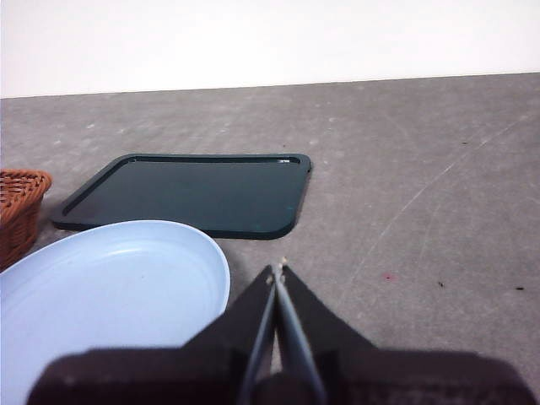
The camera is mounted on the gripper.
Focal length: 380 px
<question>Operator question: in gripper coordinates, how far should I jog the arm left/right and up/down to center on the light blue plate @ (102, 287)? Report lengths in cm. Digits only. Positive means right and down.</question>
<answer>[-14.8, 11.3]</answer>
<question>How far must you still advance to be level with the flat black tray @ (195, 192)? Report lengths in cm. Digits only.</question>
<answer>29.8</answer>
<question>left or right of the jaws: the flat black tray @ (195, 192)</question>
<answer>left</answer>
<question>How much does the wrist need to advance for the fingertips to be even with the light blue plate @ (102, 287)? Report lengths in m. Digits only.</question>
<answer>0.172</answer>
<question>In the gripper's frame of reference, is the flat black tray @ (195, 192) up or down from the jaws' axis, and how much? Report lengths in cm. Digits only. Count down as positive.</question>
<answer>7.4</answer>
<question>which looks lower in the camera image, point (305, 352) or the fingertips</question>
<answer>point (305, 352)</answer>
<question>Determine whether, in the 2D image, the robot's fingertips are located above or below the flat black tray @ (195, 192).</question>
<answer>below</answer>
